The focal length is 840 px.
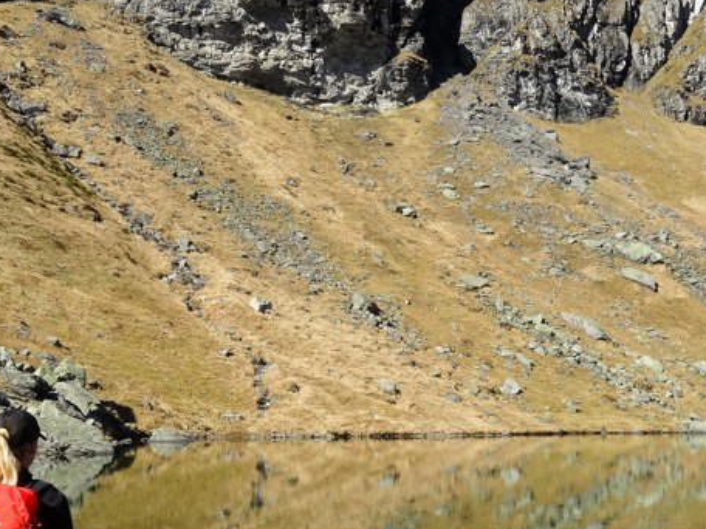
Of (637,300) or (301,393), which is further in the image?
(637,300)

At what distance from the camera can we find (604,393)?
63086 millimetres

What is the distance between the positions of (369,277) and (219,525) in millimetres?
50586

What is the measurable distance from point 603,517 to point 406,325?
4153 cm

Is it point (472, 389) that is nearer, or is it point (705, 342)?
point (472, 389)

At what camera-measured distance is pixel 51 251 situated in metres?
59.8

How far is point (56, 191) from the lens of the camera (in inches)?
2730

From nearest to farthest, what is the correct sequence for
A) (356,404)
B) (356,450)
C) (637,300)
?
(356,450), (356,404), (637,300)

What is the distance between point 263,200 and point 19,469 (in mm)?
74278

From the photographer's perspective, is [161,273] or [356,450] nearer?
[356,450]

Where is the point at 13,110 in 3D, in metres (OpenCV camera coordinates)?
(-31.13, -13.91, 80.96)

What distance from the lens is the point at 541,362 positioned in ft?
217

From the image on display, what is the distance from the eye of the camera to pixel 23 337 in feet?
154

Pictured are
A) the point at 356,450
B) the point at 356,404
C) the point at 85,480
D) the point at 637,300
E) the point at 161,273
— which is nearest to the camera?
the point at 85,480

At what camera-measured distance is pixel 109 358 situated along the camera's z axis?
49950 mm

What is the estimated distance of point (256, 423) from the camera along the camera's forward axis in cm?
5024

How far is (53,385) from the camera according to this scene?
138ft

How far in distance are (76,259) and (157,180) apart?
775 inches

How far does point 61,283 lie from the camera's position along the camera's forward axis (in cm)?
5624

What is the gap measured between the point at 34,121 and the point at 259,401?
142 ft

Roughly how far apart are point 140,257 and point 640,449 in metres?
40.1

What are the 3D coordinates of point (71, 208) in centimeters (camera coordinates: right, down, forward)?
(-2208, -427, 6835)

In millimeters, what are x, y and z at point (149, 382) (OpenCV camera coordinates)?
(-11947, 7059, 49688)
